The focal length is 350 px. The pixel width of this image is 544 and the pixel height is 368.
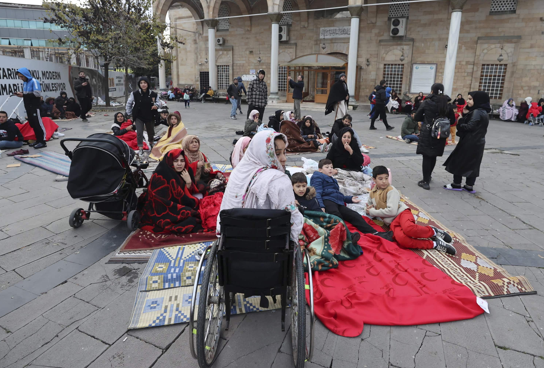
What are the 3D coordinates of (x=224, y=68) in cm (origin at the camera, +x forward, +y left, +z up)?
(2471, 327, 798)

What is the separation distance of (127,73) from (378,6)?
15.5m

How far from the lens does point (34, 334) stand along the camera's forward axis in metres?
2.53

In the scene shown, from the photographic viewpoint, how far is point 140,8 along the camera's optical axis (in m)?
15.9

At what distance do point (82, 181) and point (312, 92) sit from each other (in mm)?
19117

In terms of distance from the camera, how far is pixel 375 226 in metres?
4.32

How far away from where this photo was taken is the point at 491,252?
150 inches

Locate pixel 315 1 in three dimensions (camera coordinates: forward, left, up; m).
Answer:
(21.40, -2.61, 10.99)

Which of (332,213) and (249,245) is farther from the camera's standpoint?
(332,213)

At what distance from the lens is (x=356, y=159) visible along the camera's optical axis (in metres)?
6.00

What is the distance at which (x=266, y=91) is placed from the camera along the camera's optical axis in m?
10.6

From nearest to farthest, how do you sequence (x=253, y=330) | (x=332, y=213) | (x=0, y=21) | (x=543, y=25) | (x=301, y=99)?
(x=253, y=330) < (x=332, y=213) < (x=301, y=99) < (x=543, y=25) < (x=0, y=21)

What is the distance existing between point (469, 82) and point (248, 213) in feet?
65.2

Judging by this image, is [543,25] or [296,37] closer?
[543,25]

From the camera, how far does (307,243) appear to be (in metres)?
3.51

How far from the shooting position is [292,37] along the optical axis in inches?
870

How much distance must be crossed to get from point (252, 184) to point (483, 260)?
2.65 m

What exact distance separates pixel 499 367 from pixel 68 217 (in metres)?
4.71

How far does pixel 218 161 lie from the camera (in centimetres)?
752

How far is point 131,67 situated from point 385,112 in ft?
44.2

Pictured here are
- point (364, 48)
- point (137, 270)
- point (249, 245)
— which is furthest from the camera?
point (364, 48)

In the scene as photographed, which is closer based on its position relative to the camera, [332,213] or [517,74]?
[332,213]

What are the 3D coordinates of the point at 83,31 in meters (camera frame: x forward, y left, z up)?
(14.48, 7.63, 6.19)
